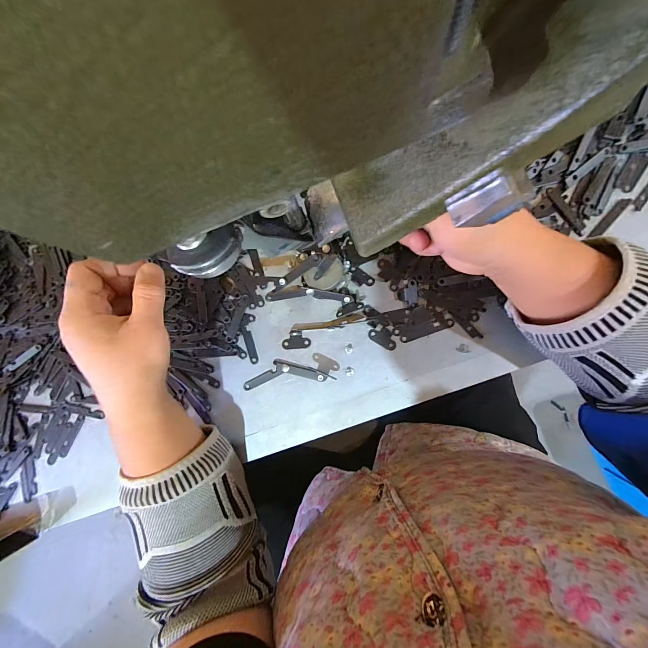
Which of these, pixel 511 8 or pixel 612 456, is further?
pixel 612 456

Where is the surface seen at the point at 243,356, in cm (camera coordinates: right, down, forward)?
(-8.3, 3.4, 31.7)

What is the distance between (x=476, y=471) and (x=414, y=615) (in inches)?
4.91

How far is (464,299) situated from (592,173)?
0.544 ft

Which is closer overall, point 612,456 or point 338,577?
point 338,577

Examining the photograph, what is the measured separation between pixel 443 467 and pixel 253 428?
18.9 centimetres

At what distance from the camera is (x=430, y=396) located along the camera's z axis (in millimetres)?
293

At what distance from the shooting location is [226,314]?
315mm

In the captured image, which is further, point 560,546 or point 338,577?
point 338,577

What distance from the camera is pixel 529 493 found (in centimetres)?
22.8

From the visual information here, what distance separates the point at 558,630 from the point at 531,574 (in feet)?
0.08

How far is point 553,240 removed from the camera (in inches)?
8.04

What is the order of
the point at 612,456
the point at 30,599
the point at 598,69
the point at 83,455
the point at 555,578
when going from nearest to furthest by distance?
the point at 598,69 → the point at 555,578 → the point at 612,456 → the point at 83,455 → the point at 30,599

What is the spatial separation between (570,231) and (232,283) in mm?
328

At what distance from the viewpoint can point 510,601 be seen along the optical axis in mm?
168

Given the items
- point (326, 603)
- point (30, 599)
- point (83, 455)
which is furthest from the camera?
point (30, 599)

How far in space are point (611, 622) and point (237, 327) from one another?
313 millimetres

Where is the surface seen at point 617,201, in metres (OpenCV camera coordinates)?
(0.271, -0.113, 0.282)

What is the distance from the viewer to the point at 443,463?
0.980 feet

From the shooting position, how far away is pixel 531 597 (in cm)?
16.4

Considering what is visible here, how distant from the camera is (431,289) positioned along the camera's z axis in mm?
296

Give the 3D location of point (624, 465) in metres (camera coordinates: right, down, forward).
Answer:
(0.233, 0.110, 0.237)

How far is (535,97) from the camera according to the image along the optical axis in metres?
0.08
